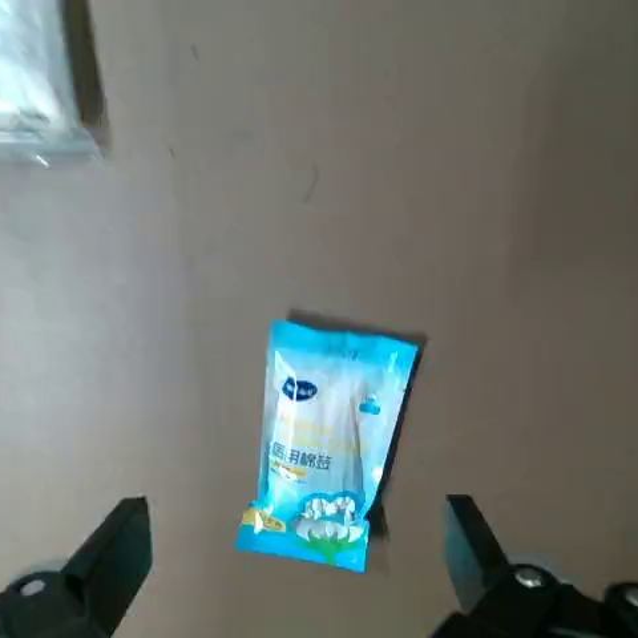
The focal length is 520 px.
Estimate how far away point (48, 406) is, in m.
0.359
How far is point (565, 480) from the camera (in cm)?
36.4
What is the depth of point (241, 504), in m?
0.379
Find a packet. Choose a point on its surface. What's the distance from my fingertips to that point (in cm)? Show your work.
Where the fingertips would meet: at (301, 501), depth ≈ 15.6 cm
Packet: at (335, 384), depth ≈ 34.0 cm
Forward = object depth - fingertip depth = 34.0 - 15.6 = 18.4 cm
Right of the fingertips ≈ 1.2 cm
Down from the fingertips ≈ -1.3 cm
Straight-line distance = sqrt(forward^2 + right^2 + down^2) = sqrt(18.4^2 + 1.2^2 + (-1.3)^2) = 18.5 cm
